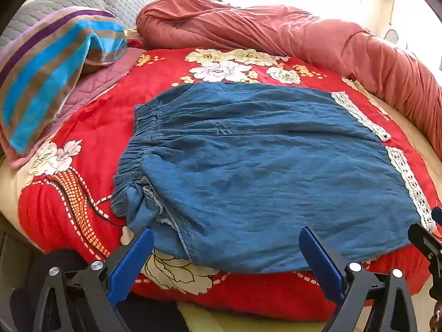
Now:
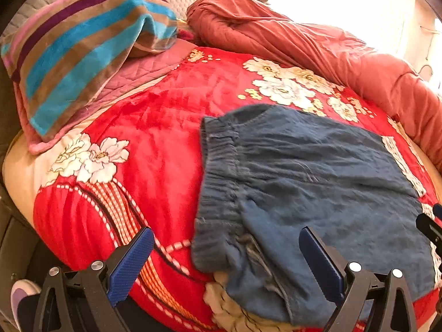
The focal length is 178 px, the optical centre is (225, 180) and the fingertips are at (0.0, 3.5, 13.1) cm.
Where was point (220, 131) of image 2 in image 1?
[146, 114]
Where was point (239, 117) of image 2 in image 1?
[164, 99]
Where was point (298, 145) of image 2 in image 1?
[213, 107]
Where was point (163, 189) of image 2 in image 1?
[99, 166]
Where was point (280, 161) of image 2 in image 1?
[193, 123]
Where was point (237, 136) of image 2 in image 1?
[160, 114]
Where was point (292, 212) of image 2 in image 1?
[197, 161]
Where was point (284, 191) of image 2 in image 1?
[191, 145]
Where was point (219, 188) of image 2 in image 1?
[134, 151]
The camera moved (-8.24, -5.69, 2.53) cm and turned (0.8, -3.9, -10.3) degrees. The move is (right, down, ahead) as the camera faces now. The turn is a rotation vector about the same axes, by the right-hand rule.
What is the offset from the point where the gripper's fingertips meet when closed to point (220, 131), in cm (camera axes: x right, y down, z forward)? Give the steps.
In image 1: (146, 114)
Lens distortion: too large to triangulate
Estimated depth ~ 23.8 cm
Right of the camera ~ -0.7 cm
Down from the camera ~ -6.7 cm
From the fingertips = (right, down, depth) - fingertips = (-0.7, -6.7, 23.8) - (0.0, 3.5, 13.1) = (-0.7, -10.2, 10.7) cm
Would the fingertips close on that exact spot? no
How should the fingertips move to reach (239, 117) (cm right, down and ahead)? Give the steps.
In image 1: (164, 99)
Lens distortion: too large to triangulate
Estimated depth ~ 25.6 cm
Right of the camera ~ 2.2 cm
Down from the camera ~ -9.5 cm
From the fingertips = (right, down, depth) - fingertips = (2.2, -9.5, 25.6) - (0.0, 3.5, 13.1) = (2.2, -13.0, 12.5) cm
Would the fingertips close on that exact spot? no
